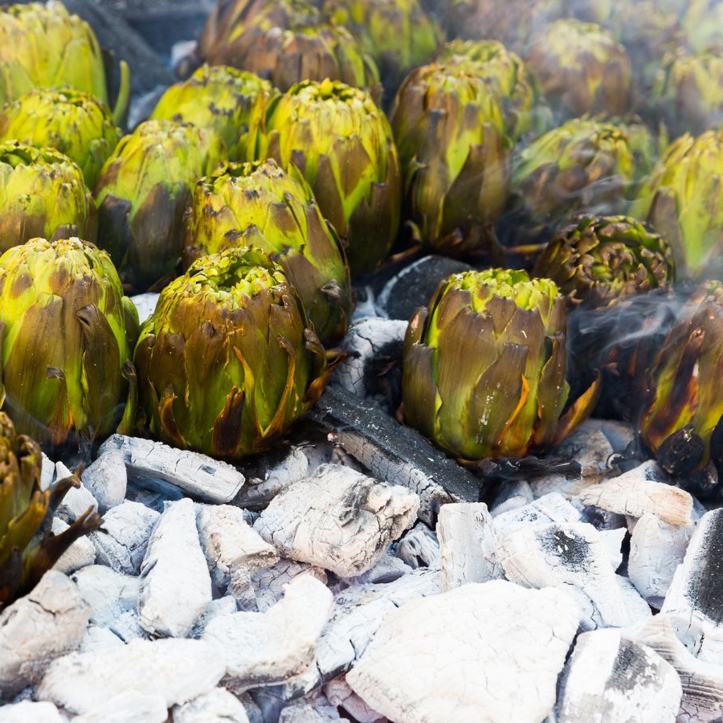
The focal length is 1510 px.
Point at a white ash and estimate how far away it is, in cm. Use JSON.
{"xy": [337, 519], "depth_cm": 69.6}
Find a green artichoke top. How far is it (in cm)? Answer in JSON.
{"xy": [606, 259], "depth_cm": 80.8}
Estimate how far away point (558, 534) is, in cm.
71.0
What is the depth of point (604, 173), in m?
0.894
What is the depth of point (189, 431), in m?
0.733
